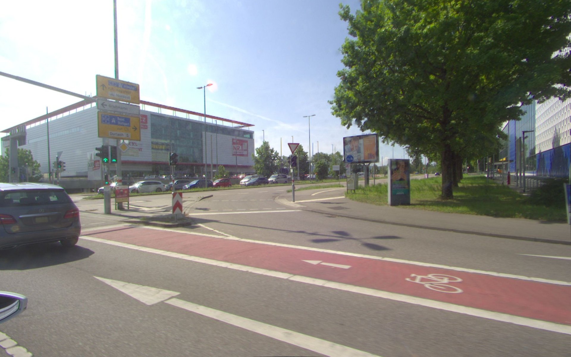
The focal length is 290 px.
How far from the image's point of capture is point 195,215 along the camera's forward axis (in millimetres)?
13367

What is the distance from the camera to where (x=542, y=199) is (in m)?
13.5

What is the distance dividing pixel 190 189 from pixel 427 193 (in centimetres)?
2460

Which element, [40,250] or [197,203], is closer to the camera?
[40,250]

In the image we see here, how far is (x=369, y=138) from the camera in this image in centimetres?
2983

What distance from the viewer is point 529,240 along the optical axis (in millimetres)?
7910

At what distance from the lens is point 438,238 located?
26.7 ft

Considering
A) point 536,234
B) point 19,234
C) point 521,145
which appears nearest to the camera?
point 19,234

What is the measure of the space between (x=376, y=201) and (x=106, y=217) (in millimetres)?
13991

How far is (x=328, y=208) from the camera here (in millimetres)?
15566

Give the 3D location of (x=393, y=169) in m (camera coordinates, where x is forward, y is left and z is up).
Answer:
(15.56, -5.76, 0.76)

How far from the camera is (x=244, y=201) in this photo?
67.4ft

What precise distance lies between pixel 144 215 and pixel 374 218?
32.6 feet

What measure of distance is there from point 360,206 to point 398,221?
4610mm

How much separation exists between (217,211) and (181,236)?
263 inches

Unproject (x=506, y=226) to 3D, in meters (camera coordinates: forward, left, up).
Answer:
(9.44, -7.14, -1.33)

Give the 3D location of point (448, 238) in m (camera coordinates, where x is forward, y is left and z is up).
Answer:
(8.20, -4.56, -1.47)

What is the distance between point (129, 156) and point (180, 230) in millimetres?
9243

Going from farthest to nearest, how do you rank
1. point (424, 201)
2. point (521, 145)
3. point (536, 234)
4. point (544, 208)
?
point (521, 145) → point (424, 201) → point (544, 208) → point (536, 234)

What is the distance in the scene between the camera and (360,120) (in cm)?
1906

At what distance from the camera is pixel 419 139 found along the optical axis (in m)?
15.9

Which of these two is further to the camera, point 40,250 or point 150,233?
point 150,233
